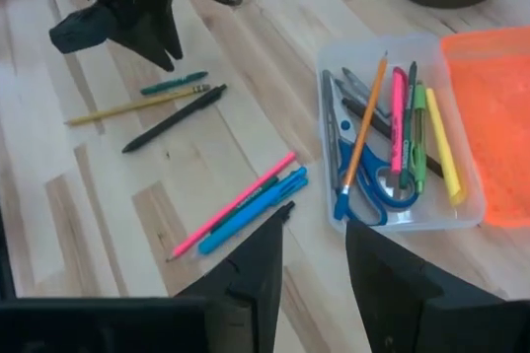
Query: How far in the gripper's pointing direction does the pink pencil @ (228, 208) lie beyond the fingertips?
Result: 20.0 centimetres
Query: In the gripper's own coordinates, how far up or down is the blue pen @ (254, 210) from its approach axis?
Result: 8.7 centimetres down
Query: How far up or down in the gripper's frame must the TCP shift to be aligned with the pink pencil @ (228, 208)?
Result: 8.9 centimetres down
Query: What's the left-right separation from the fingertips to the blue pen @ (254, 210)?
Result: 4.1 centimetres left
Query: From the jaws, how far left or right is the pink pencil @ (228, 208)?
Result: 6.8 centimetres left
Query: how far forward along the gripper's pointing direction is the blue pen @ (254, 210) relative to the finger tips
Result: 19.2 centimetres
